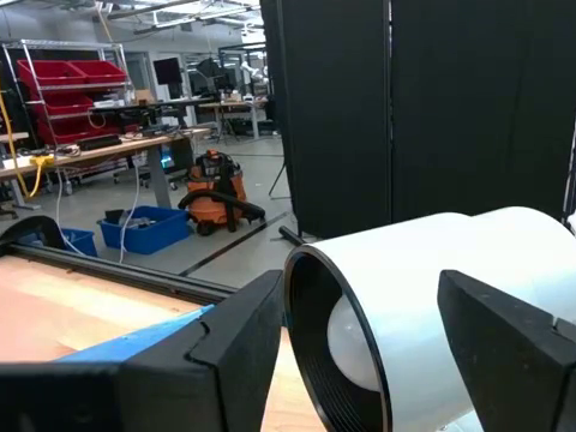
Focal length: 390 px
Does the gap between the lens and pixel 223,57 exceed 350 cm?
yes
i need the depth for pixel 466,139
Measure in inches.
I'd say 62.7 in.
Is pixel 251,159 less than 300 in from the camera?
yes
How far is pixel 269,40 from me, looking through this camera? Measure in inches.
92.1 in from the camera.
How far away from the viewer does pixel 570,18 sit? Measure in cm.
It's 124.9 cm away.
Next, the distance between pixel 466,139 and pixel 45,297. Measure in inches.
Just about 61.8 in.
